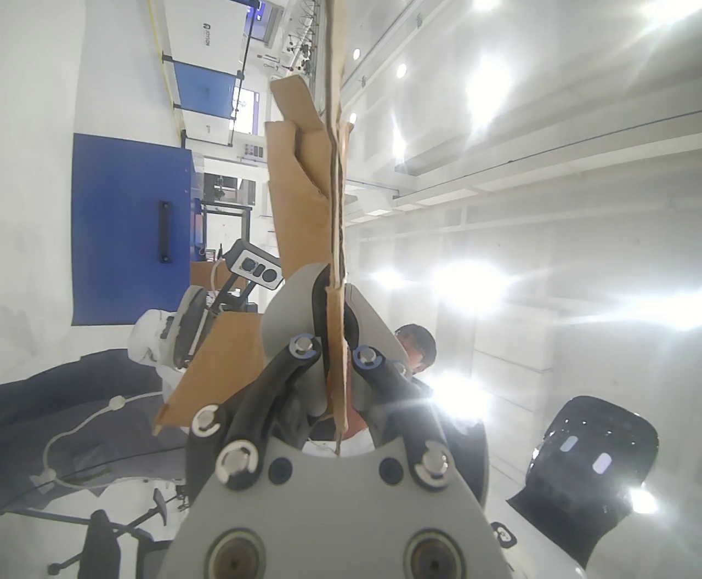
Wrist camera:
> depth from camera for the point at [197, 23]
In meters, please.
2.87 metres
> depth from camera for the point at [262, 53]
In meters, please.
5.27 metres
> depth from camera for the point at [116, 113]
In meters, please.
2.28 metres
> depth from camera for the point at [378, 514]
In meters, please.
0.05 metres
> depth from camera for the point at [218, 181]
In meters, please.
5.98 metres
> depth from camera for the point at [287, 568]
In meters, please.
0.04 metres
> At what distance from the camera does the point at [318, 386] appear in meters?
0.09 metres
